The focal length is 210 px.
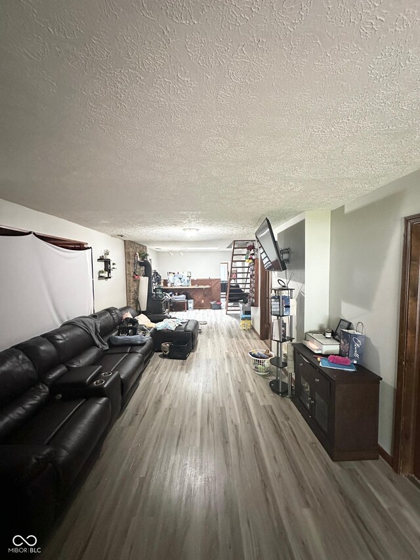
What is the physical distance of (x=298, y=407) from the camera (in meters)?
2.50

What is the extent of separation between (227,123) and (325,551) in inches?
97.8

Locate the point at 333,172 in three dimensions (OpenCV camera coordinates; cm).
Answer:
(95, -82, 161)

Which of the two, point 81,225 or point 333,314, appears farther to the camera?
point 81,225

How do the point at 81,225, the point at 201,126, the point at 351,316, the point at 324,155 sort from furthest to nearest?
1. the point at 81,225
2. the point at 351,316
3. the point at 324,155
4. the point at 201,126

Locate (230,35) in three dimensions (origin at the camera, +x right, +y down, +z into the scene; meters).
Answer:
(0.06, -0.75, 0.64)

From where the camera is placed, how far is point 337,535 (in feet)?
4.34

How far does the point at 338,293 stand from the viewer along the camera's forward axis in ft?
8.26

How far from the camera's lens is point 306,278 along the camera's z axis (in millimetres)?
2736

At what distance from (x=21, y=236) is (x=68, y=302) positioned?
1.14 meters

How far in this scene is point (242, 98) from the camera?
0.88 m

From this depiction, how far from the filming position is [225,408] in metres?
2.56

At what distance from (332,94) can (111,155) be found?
4.06ft

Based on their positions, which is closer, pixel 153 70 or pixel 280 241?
pixel 153 70

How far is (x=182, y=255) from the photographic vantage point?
31.9 ft

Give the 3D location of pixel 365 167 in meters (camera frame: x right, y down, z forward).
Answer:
(1.12, -0.81, 1.50)

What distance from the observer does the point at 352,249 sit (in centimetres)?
226

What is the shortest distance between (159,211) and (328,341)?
2551 millimetres

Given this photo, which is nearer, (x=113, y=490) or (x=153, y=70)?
(x=153, y=70)

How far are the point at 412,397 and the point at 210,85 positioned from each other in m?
2.50

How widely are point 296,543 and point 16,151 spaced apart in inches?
117

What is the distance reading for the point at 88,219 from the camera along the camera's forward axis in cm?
318

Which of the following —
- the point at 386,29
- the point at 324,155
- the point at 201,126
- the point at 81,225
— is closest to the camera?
the point at 386,29
